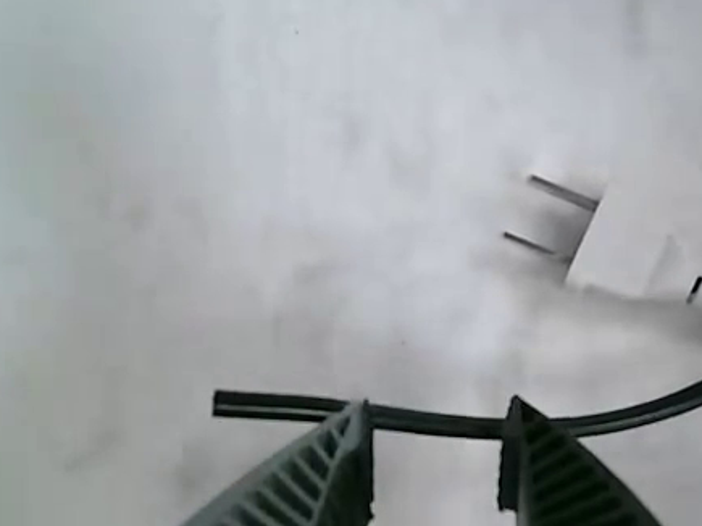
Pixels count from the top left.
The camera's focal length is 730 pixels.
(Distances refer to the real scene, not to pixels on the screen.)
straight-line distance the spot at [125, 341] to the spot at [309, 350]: 3.9 cm
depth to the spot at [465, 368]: 14.1 cm
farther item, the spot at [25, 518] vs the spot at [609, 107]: the spot at [25, 518]
